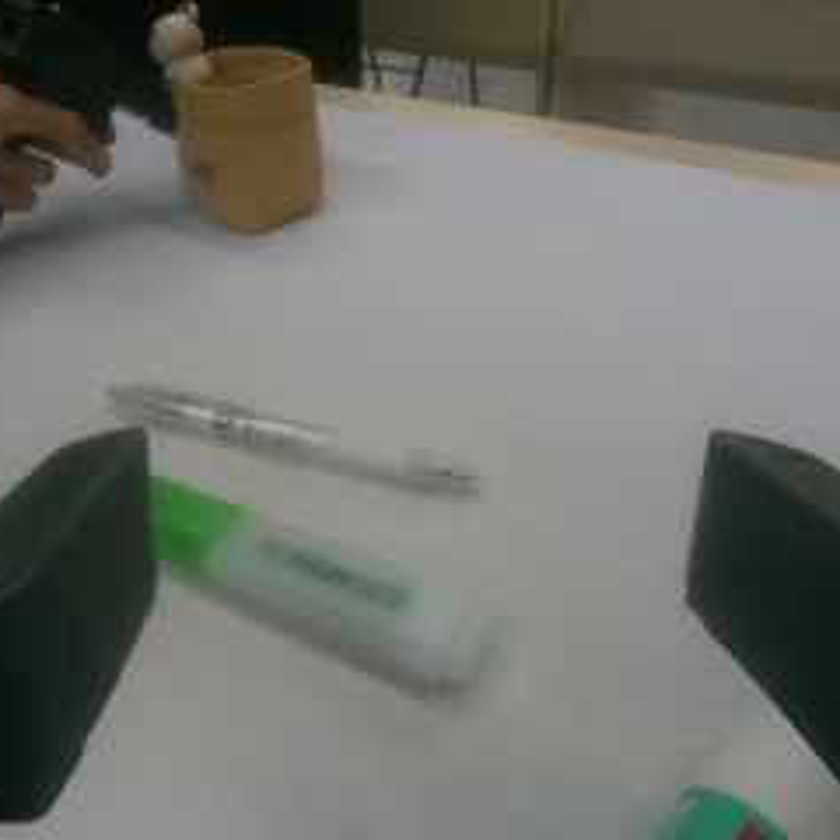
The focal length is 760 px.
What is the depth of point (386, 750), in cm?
18.2
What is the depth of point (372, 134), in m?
0.516
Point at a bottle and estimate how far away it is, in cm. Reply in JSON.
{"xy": [764, 796], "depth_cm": 14.1}
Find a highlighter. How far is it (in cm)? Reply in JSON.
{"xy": [309, 579], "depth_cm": 20.7}
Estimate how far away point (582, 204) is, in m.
0.407
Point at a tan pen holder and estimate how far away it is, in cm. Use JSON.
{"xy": [246, 113], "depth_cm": 37.1}
